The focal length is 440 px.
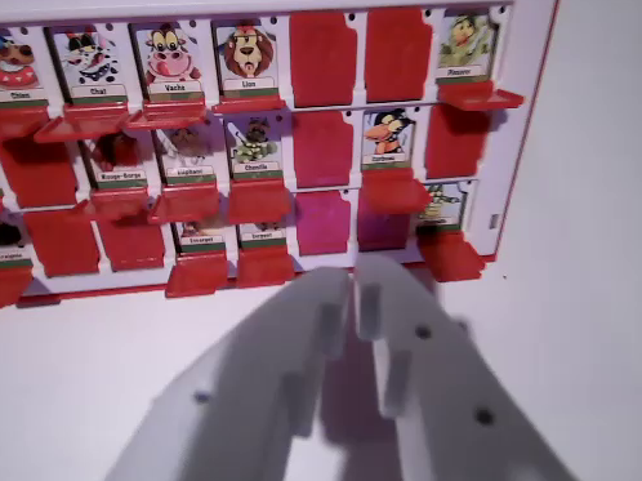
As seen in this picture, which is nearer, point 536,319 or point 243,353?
point 243,353

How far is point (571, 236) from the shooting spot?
0.270 metres

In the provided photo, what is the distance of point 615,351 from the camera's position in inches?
9.98

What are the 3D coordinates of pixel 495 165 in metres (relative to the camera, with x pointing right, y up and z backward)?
(0.085, 0.037, -0.220)

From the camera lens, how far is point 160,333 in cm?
23.7

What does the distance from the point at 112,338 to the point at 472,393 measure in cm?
21.6

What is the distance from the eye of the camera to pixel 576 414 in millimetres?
243

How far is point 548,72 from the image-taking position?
0.970 feet

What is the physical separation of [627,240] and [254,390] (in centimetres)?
28.1

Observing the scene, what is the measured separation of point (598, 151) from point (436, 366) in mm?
276

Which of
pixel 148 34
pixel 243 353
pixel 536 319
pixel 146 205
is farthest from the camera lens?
pixel 536 319

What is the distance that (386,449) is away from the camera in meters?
0.229

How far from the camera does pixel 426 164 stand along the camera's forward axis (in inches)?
8.52

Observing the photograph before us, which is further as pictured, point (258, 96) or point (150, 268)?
point (150, 268)

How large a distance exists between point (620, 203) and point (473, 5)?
0.170 metres

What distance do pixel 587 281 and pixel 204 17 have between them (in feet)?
0.802

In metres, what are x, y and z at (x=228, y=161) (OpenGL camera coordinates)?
(-0.043, 0.037, -0.206)

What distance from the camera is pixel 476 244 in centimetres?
24.7

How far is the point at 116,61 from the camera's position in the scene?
6.91 inches

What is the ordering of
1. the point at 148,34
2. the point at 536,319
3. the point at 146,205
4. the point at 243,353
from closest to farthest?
the point at 243,353 < the point at 148,34 < the point at 146,205 < the point at 536,319

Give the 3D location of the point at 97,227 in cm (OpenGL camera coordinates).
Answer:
(-10.7, 0.6, -21.0)

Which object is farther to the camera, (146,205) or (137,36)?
(146,205)
